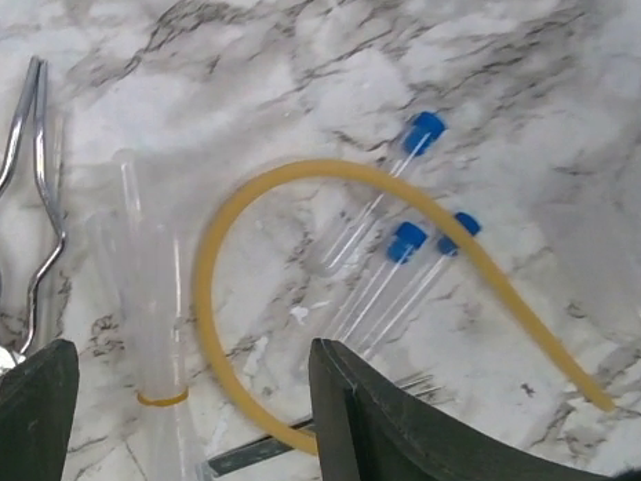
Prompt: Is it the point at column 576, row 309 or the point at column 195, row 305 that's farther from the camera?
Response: point at column 576, row 309

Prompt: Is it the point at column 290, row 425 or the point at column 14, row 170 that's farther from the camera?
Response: point at column 290, row 425

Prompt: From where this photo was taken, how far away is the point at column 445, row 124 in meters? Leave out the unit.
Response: 0.282

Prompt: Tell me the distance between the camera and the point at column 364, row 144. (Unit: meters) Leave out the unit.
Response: 0.268

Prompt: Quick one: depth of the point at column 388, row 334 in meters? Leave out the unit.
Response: 0.281

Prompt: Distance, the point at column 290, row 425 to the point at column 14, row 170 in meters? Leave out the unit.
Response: 0.161

